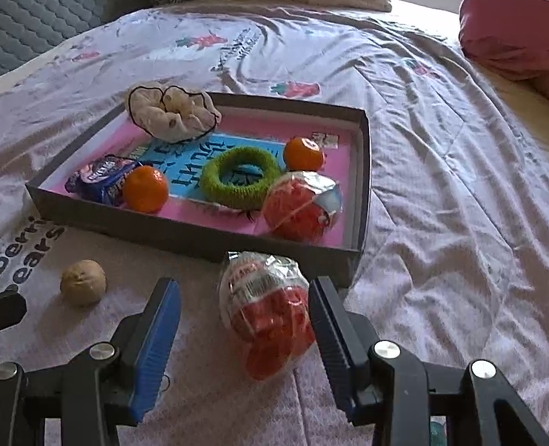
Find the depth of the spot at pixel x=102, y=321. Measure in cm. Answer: Somewhere near 20.1 cm.
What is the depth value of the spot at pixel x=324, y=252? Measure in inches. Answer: It's about 8.5 in away.
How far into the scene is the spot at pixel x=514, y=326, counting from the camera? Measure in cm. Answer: The spot at pixel x=514, y=326 sits about 20.2 cm away.
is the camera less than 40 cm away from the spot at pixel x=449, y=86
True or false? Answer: false
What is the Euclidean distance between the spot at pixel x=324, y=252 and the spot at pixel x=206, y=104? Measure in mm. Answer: Roughly 247 mm in a straight line.
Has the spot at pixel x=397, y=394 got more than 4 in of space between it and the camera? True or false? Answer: false
